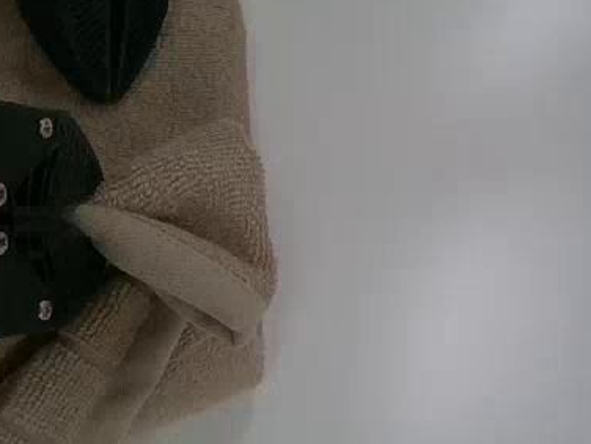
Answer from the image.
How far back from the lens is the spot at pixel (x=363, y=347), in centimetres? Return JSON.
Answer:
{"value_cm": 32.9}
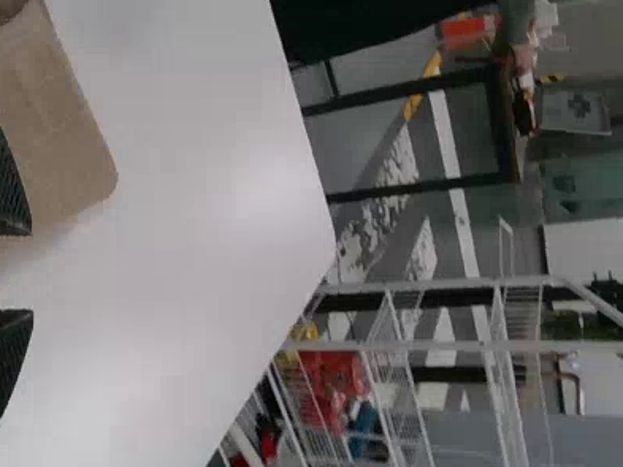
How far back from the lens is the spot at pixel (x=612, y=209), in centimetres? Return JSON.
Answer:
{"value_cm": 1061.6}
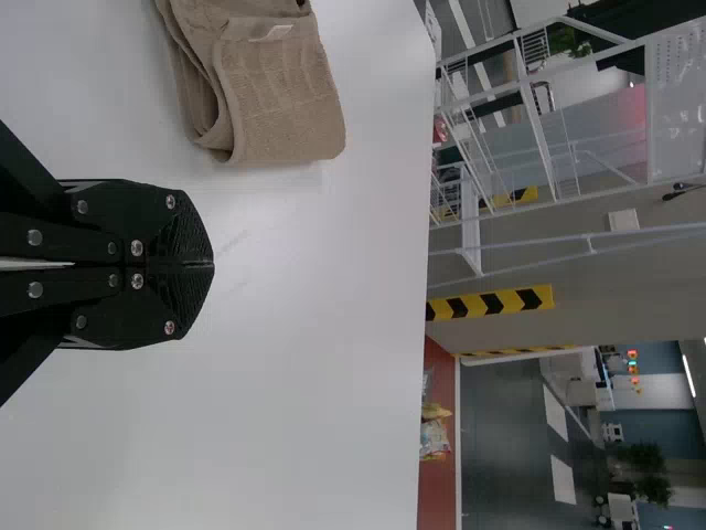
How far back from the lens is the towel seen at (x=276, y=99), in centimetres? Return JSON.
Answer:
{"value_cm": 36.1}
